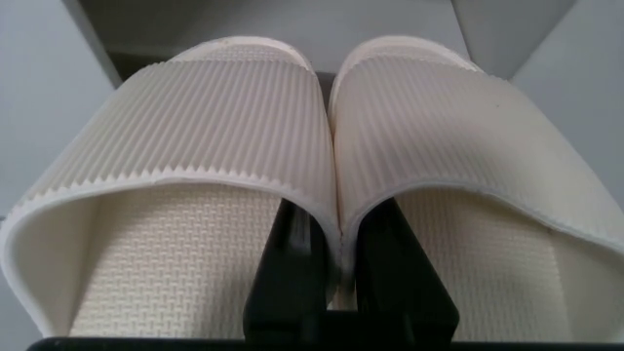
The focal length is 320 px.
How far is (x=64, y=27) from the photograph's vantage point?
0.157m

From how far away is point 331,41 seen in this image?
0.273m

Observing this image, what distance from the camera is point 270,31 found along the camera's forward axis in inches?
10.73

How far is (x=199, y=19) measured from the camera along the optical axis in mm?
273

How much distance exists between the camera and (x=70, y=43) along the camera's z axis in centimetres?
16.4

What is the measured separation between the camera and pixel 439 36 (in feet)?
0.958

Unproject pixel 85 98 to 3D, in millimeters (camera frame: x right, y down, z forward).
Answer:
(-142, -48, 198)

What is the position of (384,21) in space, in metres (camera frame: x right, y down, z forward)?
(0.069, -0.140, 0.288)

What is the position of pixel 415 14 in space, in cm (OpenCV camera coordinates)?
(10.0, -15.1, 29.5)

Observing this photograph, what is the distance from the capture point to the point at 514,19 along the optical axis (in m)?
0.208

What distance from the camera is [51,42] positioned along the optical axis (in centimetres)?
16.5

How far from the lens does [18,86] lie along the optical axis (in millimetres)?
193
